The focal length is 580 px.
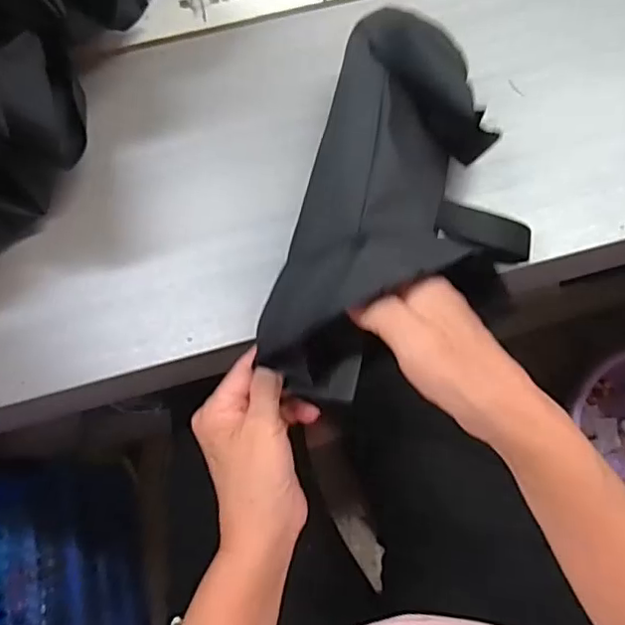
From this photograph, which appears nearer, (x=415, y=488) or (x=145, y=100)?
(x=145, y=100)

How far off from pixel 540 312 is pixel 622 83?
420 millimetres

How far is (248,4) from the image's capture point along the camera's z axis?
0.515 m

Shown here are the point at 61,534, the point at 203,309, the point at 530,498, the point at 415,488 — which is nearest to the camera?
the point at 530,498

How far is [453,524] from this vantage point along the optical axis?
0.647 meters

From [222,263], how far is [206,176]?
0.264 ft

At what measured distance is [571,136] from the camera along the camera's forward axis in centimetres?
47.4

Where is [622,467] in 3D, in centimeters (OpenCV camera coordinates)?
(56.7, 27.3, 108.6)

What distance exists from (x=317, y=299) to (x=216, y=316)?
143mm

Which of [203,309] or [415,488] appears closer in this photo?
[203,309]

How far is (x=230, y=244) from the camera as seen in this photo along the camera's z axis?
482 millimetres

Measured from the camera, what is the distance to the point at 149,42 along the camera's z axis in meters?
0.508

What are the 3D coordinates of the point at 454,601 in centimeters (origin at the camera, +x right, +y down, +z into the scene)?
(14.8, 29.4, 64.0)

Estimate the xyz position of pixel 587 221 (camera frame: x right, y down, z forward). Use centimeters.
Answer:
(22.6, -7.8, 46.3)

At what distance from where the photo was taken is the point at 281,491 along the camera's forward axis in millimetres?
371

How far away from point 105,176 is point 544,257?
368 mm

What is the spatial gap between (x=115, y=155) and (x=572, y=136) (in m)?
0.393

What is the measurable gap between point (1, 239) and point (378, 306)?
33.1 cm

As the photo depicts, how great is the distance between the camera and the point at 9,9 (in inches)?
15.10

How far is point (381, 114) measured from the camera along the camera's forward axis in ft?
1.232

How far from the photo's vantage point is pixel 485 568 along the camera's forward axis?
24.86 inches

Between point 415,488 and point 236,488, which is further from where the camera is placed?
point 415,488

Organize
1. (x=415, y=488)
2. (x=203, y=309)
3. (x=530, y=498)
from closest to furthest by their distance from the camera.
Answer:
1. (x=530, y=498)
2. (x=203, y=309)
3. (x=415, y=488)
